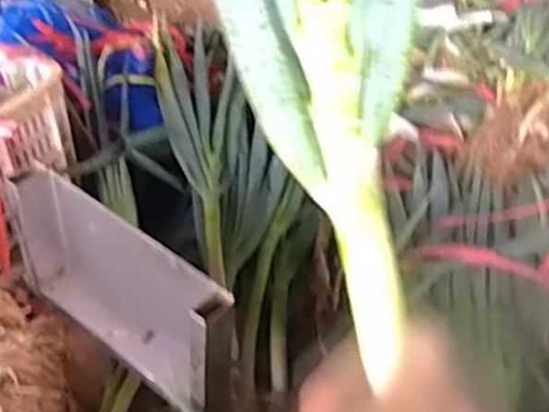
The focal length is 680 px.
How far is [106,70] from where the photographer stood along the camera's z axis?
1.03 m

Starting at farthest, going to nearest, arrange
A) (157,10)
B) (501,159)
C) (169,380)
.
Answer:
1. (501,159)
2. (157,10)
3. (169,380)

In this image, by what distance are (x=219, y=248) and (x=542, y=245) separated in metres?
0.51

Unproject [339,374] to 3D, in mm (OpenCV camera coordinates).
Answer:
(32, 83, 337)

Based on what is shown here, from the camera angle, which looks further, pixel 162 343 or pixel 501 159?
pixel 501 159

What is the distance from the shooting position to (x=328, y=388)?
33.6cm

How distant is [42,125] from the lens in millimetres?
958

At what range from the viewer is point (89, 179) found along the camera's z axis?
1.11 meters

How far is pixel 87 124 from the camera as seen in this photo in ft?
3.46

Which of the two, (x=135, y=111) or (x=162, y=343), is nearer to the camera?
(x=162, y=343)

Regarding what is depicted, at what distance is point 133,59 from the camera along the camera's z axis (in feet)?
3.43

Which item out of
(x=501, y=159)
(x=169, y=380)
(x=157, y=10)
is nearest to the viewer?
(x=169, y=380)

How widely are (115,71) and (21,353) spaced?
468 mm

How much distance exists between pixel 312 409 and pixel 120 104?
0.81m

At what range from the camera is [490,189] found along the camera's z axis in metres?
1.11

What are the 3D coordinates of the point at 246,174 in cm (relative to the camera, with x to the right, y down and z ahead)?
(-4.2, -4.9, 106.5)

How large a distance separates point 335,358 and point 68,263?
0.57m

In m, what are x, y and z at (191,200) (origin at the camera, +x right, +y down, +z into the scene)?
(-0.127, -0.009, 1.077)

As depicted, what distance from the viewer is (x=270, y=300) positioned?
1.02 m

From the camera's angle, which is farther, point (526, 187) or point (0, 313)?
point (526, 187)

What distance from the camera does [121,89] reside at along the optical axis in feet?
3.47

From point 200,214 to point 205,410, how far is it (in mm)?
415

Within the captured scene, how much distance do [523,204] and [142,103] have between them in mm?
639
